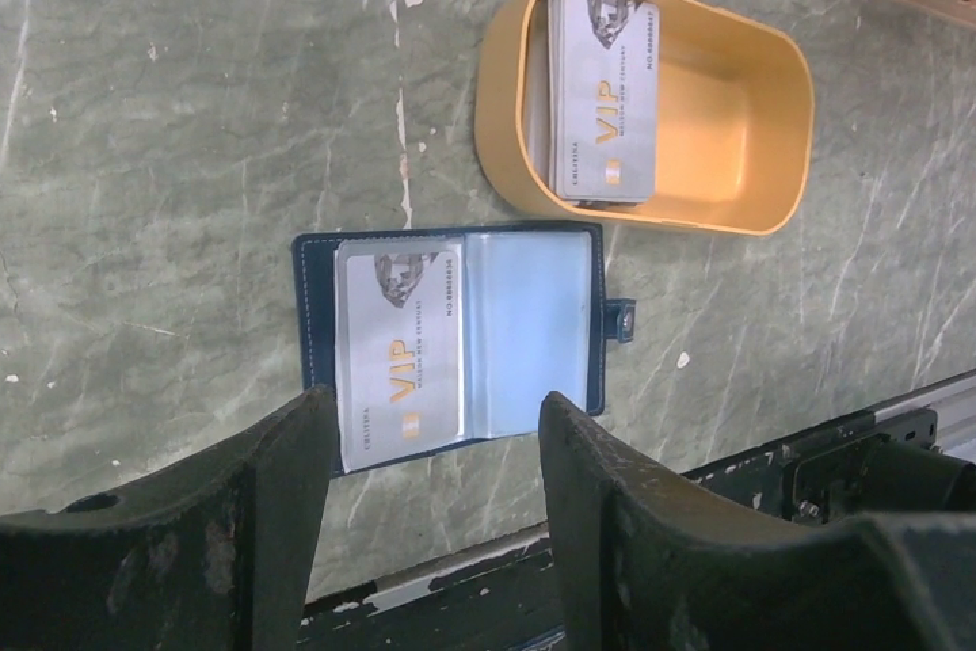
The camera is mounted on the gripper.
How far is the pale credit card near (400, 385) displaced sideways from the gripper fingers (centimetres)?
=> left 2.0
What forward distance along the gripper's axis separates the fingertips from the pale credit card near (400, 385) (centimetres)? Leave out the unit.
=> 5.9
